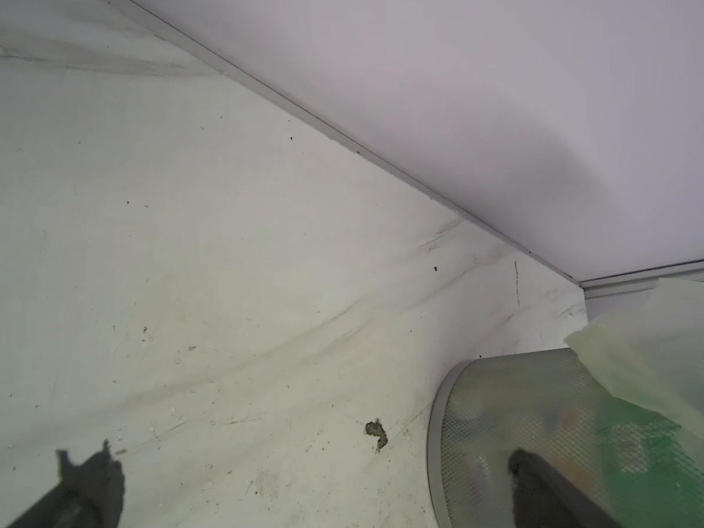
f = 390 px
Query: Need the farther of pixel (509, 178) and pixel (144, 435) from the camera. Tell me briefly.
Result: It would be pixel (509, 178).
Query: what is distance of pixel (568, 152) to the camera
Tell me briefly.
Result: I'd estimate 0.478 m.
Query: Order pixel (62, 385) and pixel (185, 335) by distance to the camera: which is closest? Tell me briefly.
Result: The nearer one is pixel (62, 385).
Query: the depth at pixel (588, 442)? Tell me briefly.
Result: It's 0.335 m away.
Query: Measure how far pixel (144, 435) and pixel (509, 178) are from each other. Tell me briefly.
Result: Estimated: 0.490 m.
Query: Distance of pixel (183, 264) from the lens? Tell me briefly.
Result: It's about 0.282 m away.
